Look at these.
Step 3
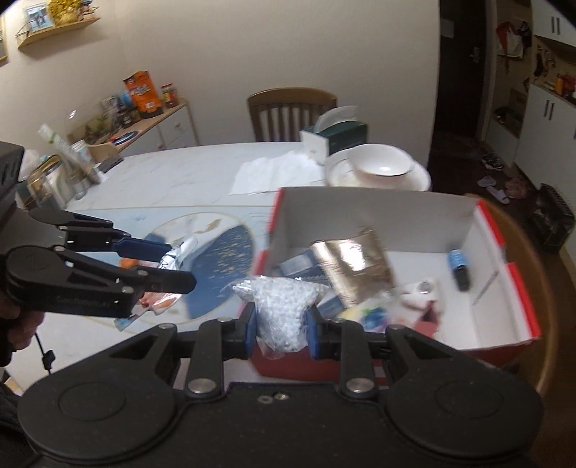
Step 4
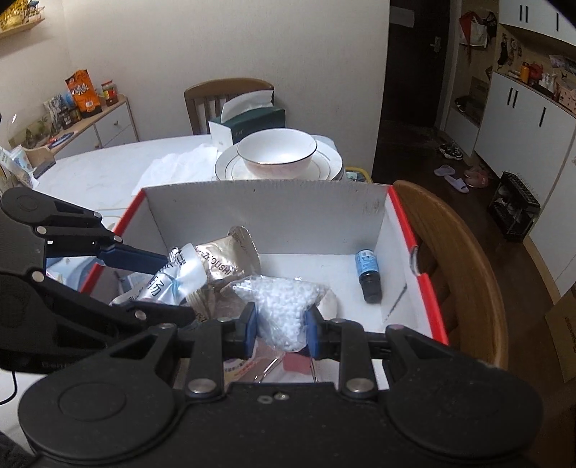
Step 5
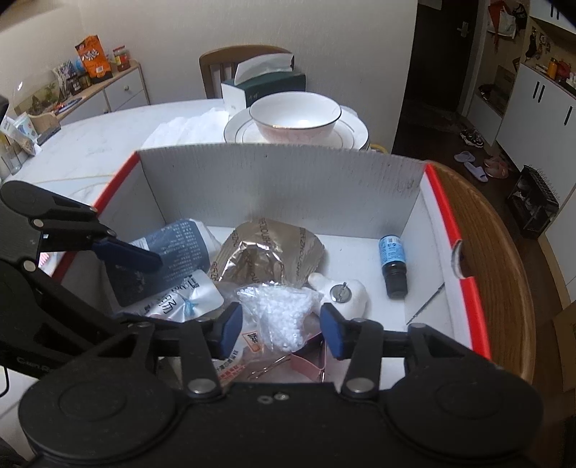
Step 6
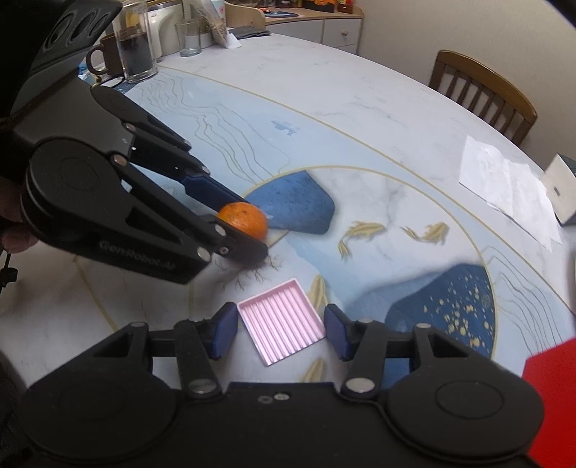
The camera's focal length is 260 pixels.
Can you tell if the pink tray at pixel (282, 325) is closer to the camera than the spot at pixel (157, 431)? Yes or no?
No

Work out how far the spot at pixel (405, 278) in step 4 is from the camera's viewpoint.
20.6 centimetres

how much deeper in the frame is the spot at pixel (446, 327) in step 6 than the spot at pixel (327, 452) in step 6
13.0 centimetres

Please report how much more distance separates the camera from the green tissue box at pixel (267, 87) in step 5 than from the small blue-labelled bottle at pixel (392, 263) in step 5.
18.5 centimetres

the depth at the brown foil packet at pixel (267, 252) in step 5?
21.5 centimetres

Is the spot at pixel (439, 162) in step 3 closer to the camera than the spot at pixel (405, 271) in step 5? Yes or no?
No

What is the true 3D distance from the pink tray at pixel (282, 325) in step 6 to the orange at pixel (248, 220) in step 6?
6.9 centimetres

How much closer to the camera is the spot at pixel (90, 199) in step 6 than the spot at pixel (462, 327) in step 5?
4.9 centimetres

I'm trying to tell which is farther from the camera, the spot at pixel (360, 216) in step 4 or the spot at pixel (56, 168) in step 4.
The spot at pixel (56, 168) in step 4

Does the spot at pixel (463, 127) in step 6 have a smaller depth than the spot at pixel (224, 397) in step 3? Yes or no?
No

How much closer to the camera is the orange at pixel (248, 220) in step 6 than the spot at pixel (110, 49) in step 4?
71.4 centimetres

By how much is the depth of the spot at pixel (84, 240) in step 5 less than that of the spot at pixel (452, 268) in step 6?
5.5 centimetres

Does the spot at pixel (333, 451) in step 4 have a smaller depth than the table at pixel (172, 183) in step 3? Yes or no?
Yes

